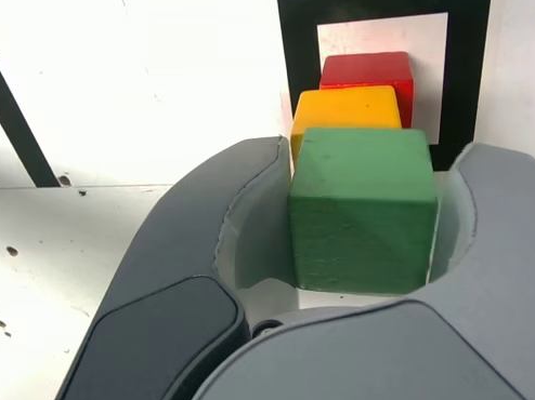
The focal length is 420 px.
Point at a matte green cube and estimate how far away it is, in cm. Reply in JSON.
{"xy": [363, 192], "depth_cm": 11.1}
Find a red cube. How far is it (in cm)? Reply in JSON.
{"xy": [387, 68], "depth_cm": 19.0}
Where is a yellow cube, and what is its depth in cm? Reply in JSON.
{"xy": [369, 106], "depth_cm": 16.3}
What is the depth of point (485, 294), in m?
0.062
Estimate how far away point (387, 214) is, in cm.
11.0
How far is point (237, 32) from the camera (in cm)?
21.4
